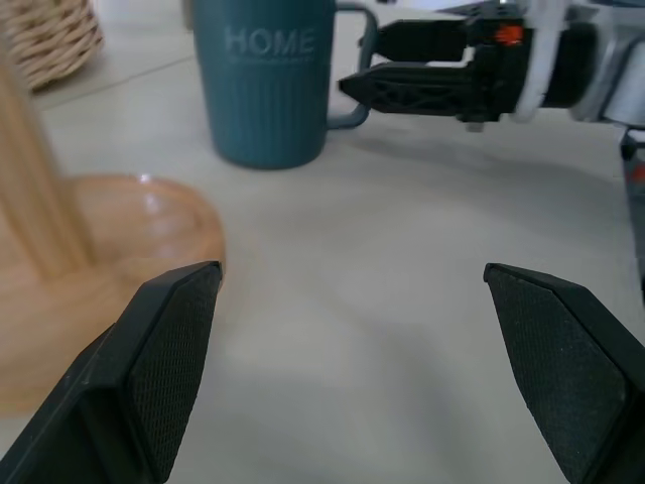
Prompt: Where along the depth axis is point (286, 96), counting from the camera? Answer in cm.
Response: 21.2

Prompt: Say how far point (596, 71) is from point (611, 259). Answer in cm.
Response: 9.6

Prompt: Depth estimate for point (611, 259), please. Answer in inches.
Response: 7.9

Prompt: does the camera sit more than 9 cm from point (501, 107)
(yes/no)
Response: Yes

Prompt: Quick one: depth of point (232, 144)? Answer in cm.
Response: 23.4

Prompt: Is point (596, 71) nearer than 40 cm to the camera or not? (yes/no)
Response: Yes

